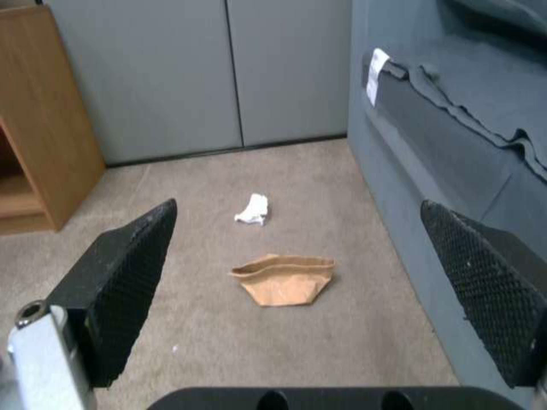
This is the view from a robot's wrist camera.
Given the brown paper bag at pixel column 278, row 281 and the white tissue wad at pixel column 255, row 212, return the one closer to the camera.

brown paper bag

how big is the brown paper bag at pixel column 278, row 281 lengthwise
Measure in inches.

7.9

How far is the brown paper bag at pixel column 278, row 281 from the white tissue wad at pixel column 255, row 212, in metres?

0.236

